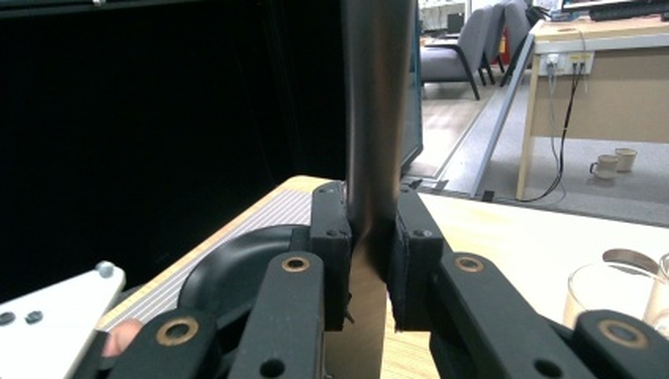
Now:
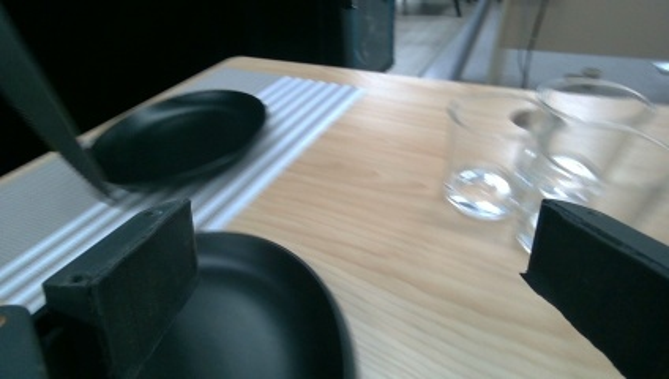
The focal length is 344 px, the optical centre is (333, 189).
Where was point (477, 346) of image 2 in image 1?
out of view
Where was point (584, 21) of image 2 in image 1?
[614, 111]
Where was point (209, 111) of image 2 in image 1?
[285, 247]
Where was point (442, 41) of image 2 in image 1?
[465, 124]
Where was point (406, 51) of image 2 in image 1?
[432, 135]
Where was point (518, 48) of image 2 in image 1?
[550, 136]
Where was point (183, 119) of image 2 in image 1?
[261, 256]
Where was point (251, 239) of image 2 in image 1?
out of view
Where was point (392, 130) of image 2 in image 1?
hidden
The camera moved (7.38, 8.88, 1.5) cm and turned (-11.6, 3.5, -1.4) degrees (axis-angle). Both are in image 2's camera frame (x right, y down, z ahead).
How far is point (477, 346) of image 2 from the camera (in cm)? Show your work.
In image 1: out of view, so can't triangulate
Depth ≈ 21.1 cm
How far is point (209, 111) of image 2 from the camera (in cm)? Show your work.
In image 1: (285, 247)
Lens distortion: small
With the camera's turn undone = (285, 247) rotated by (11.6, -3.5, 1.4) degrees = (264, 176)
Parallax in y = 176 - 111 = 65 px
Pixels from centre = 176 - 189 = -13 px
Depth = (focal length × move down - pixels from centre × move ahead) / parallax = (344 × 8.88 - (-13) × 1.5) / 65 = (3054.72 - (-19.5)) / 65 = 3074.22 / 65 = 47.3 cm
